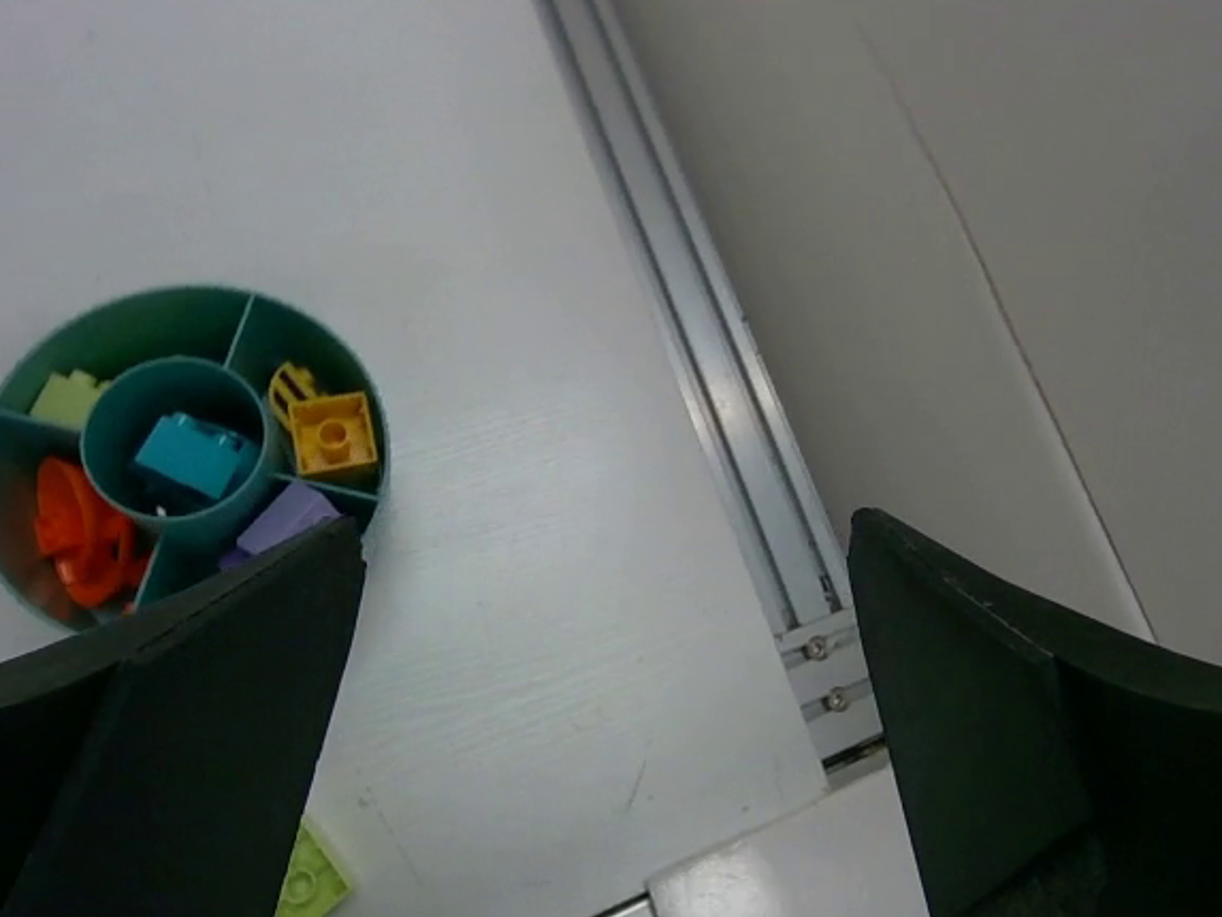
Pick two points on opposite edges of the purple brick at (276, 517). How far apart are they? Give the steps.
True size ≈ 3.2 cm
Opposite edges: (242, 533), (323, 496)
Size in pixels = √((323 - 242)² + (533 - 496)²) = 89 px
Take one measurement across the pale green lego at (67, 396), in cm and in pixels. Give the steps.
True size ≈ 2.4 cm
Opposite edges: (53, 423), (82, 371)
Size in pixels = √((82 - 53)² + (423 - 371)²) = 60 px
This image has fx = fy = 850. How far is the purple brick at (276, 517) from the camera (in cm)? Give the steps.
Distance = focal length × true size / size in pixels = 850 × 3.2 / 89 = 30.6 cm
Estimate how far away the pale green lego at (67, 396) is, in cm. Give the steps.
Distance = focal length × true size / size in pixels = 850 × 2.4 / 60 = 34.0 cm
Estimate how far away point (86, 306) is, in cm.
42.1
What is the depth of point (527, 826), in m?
0.40
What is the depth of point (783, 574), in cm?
49.0
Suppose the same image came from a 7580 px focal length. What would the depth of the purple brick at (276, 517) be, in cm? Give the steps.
Distance = focal length × true size / size in pixels = 7580 × 3.2 / 89 = 272.5 cm
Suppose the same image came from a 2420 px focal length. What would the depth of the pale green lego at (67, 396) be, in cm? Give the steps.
Distance = focal length × true size / size in pixels = 2420 × 2.4 / 60 = 96.8 cm
